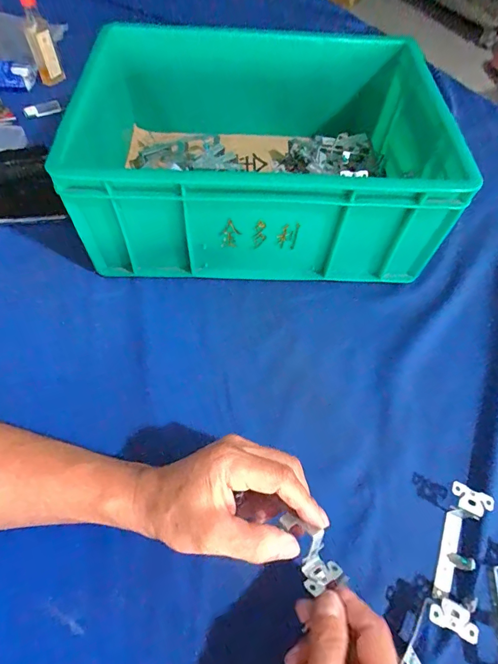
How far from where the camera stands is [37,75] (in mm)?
652

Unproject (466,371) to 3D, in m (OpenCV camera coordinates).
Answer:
(0.228, 0.042, 0.406)

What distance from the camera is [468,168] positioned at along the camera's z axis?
1.189 feet

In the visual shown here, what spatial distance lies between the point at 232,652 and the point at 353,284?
37.4cm

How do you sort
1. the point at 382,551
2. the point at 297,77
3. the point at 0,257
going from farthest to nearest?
1. the point at 297,77
2. the point at 0,257
3. the point at 382,551

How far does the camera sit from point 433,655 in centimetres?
28.4

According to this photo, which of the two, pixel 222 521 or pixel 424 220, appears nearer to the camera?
pixel 222 521

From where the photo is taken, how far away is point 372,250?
17.17 inches

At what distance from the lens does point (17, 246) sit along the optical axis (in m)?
0.479

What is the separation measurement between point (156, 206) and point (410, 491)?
1.157ft

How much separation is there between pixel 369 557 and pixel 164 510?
176mm

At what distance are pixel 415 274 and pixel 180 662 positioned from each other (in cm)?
44.3

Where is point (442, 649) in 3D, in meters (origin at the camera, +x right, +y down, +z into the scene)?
(0.142, 0.234, 0.285)

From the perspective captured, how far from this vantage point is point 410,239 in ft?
1.373

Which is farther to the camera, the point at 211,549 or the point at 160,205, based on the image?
the point at 160,205

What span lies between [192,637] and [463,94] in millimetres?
886

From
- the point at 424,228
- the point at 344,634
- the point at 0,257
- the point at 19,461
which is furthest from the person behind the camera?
the point at 0,257

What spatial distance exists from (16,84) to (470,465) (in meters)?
0.818

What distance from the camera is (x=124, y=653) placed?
0.302 metres

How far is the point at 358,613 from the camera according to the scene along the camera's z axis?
0.854 ft

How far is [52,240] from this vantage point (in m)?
0.495

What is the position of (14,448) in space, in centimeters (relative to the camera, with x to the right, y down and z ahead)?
(-18.0, 8.9, 29.7)

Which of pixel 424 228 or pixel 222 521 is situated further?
pixel 424 228
